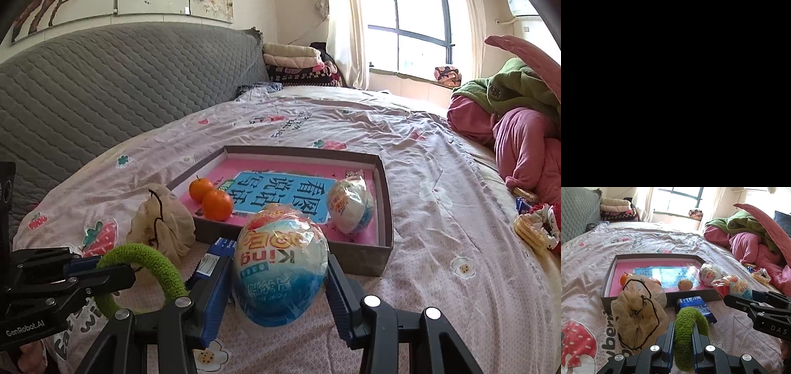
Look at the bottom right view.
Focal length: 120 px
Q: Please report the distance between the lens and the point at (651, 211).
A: 230.4 centimeters
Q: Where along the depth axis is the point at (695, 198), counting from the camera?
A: 301.8 centimeters
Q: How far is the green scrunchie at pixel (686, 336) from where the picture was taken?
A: 9.0 centimeters
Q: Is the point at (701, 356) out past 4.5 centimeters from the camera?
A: yes
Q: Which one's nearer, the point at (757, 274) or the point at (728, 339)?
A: the point at (728, 339)
